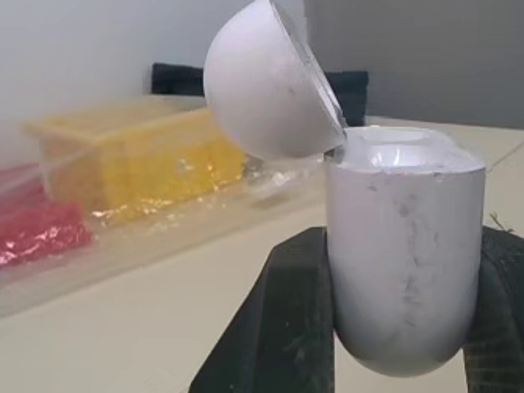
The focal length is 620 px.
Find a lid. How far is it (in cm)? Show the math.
Location: (272, 77)
Opposite edges: (227, 24), (306, 157)
Size in the image = √((306 - 227)² + (157 - 24)²) = 155 px
Actual size ≈ 2.0 cm
Depth = focal length × actual size / size in the image = 620 × 2.0 / 155 = 8.0 cm
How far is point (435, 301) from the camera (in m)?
0.08
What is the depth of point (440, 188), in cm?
7.3
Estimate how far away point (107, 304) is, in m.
0.39
